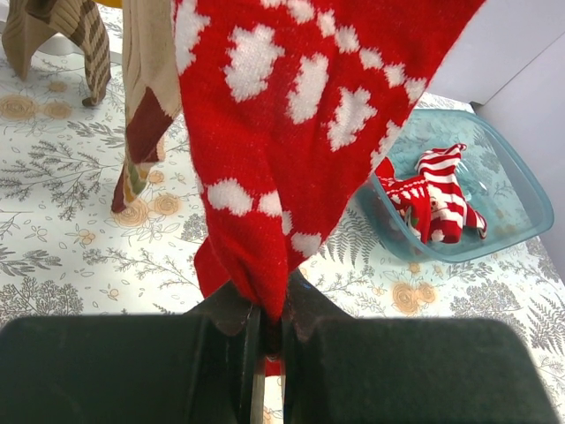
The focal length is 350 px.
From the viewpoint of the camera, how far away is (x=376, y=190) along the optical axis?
435mm

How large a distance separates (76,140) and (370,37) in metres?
0.419

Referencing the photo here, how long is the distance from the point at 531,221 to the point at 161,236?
1.971 ft

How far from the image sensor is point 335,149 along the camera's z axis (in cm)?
8.1

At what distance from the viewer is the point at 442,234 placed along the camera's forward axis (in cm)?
48.6

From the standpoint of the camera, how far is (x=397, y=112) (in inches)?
3.12

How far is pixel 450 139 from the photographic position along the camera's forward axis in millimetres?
671

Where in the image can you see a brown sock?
[146, 115]

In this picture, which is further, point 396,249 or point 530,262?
point 530,262

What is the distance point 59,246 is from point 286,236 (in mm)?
332

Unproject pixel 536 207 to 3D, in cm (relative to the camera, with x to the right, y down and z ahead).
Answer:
(44.1, -1.4, 57.8)

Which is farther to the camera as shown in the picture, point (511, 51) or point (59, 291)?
point (511, 51)

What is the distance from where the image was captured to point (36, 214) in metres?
0.347

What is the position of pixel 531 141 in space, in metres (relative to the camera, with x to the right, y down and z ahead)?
(0.545, -0.157, 0.730)

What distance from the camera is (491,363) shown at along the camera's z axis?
3.1cm

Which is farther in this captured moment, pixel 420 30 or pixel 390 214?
pixel 390 214

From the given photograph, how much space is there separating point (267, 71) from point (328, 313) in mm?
54

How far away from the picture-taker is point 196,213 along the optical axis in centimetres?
41.3
